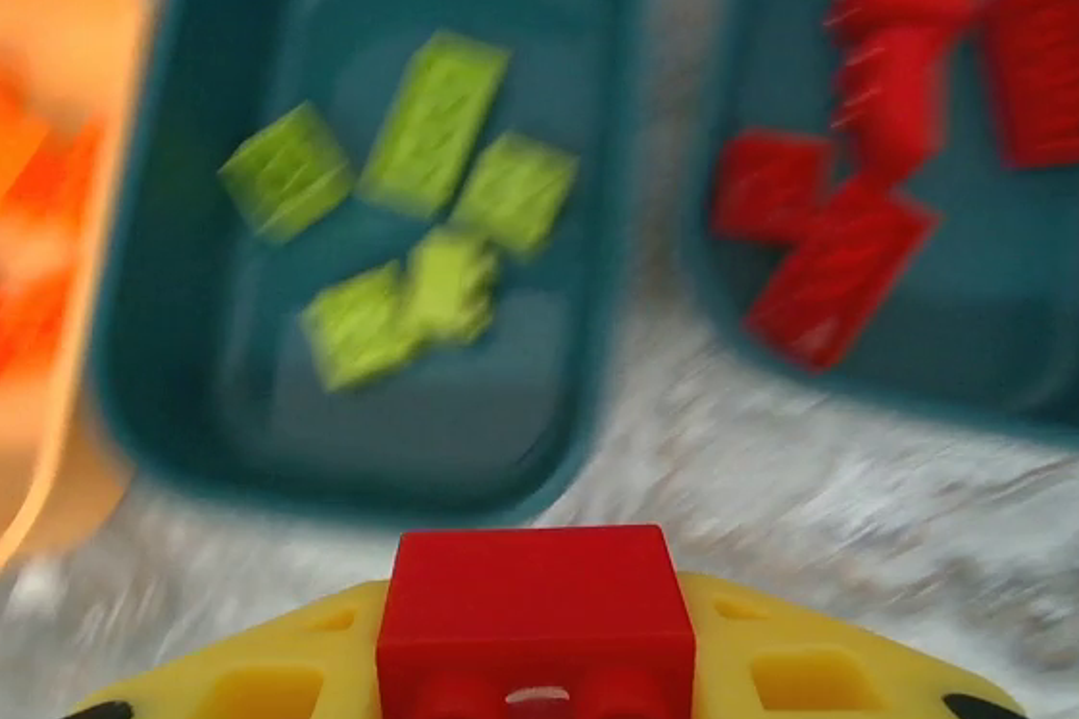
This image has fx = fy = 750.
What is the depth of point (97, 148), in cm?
29.8
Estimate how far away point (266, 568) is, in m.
0.280
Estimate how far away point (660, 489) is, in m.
0.273
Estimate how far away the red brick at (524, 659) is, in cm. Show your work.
Physical size ≈ 2.9 cm
Opposite edges: (377, 659), (695, 659)
Size in pixels = 695 − 377 = 318 px
Distance = focal length × physical size ÷ size in pixels = 750 × 2.9 ÷ 318 = 6.8 cm
